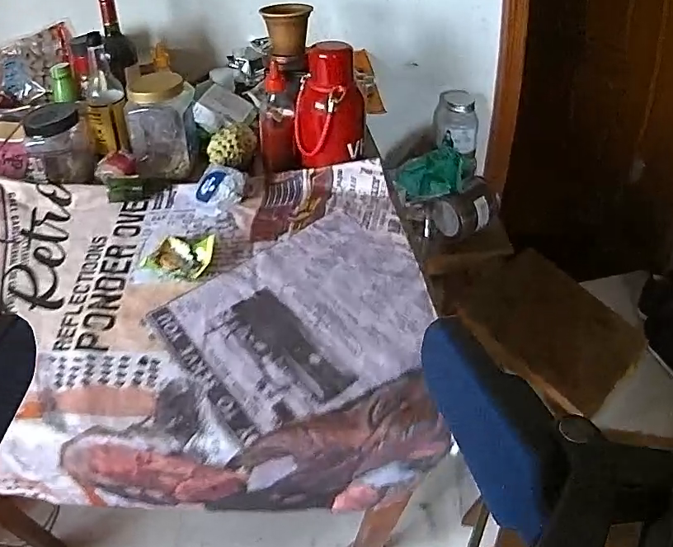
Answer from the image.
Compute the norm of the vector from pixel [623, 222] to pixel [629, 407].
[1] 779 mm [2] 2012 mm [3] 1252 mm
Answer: [1]
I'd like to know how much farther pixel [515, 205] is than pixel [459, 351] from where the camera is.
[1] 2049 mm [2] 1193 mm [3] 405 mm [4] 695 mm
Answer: [1]
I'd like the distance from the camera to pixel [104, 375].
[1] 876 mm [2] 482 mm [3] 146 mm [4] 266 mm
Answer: [2]
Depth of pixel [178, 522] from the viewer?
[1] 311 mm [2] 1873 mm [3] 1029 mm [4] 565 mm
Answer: [3]
